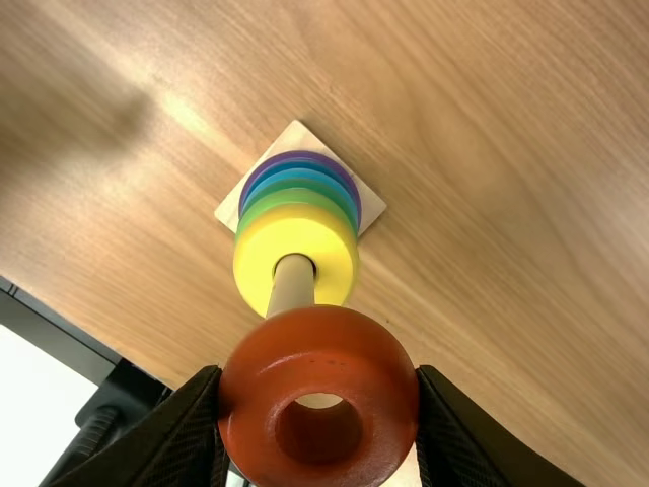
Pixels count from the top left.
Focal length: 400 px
Work out how far pixel (564, 150) is from the camera's viewpoint. -> 27.8 cm
Work out how far pixel (216, 71) is from the camera's viewpoint. -> 25.5 cm
Work out how far pixel (290, 281) is from the camera's viewpoint. -> 13.2 cm
Work out how far pixel (154, 35) is from the camera's viewpoint. -> 24.8 cm
Work out how far pixel (500, 73) is from the camera's viewpoint. -> 26.2 cm
Work out how far pixel (543, 77) is from the camera's viewpoint. -> 26.4 cm
